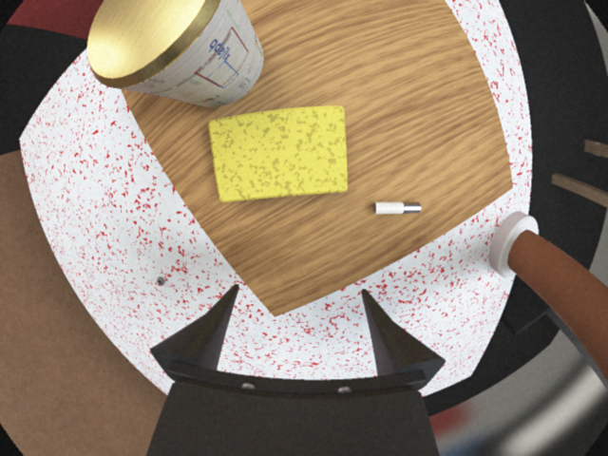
- Which direction, left or right, aligns the end effector with the sponge at (279, 153)?
= left
- Give me the in-plane correction for aiming the gripper at the battery at (397, 207). I need it in metres. Digits only. Positive means right and down.
= [+0.082, -0.029]
- Which direction, left or right, aligns the end effector with the nut at (161, 280)?
= left
- Relative to the gripper, is the can at (176, 49) on the left? Write 1 for yes and 0 for no.
= 1
